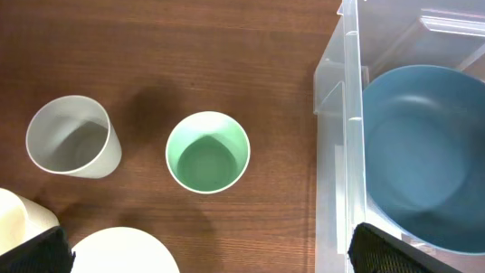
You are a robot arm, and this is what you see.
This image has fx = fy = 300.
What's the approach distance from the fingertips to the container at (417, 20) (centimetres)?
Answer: Around 25.3 centimetres
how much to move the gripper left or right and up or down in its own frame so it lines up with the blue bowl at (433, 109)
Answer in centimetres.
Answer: Right 27.7 centimetres and down 5.8 centimetres
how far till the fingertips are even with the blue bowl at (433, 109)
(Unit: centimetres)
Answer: Around 27.6 centimetres
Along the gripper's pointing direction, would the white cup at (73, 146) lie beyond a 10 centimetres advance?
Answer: Yes
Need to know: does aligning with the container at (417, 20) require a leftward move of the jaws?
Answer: No
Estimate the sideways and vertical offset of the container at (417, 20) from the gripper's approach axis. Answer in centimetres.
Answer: Right 21.0 centimetres and up 4.9 centimetres
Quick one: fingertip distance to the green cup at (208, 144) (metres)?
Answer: Around 0.249 metres
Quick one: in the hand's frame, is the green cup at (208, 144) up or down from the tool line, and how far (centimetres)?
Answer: Down 8.6 centimetres
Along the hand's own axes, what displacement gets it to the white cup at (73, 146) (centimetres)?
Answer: Left 16.3 centimetres, down 8.8 centimetres and forward 23.0 centimetres
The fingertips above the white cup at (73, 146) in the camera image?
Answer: No
